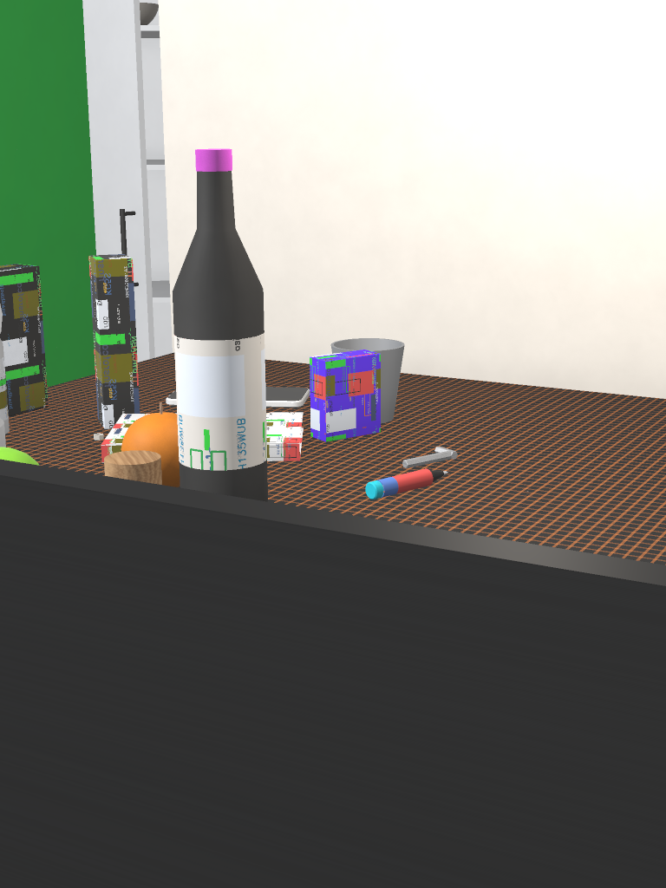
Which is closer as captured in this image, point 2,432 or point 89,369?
point 2,432

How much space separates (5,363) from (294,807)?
40.11 inches

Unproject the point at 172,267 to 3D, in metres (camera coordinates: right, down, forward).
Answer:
(-0.225, -0.247, 1.834)

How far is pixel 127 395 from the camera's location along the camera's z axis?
140.7 cm

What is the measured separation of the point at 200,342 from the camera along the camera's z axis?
42.13 inches

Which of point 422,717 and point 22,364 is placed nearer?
point 422,717

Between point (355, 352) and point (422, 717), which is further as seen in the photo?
point (355, 352)

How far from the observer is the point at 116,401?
1404 millimetres

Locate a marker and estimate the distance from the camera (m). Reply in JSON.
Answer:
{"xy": [401, 483], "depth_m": 1.157}

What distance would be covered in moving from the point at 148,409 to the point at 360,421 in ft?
0.904

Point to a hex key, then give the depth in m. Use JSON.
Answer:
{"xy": [431, 458], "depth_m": 1.260}

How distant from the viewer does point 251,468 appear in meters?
1.106

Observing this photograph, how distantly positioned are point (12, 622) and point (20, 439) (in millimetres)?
812

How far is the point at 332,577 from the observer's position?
493 millimetres

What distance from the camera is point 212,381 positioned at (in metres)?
1.076

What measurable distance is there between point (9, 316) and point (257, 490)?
1.577ft

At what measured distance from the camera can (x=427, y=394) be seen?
1.566 m

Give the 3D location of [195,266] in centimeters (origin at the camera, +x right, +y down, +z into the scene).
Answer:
(-11.2, -14.5, 106.7)

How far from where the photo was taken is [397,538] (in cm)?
47.8
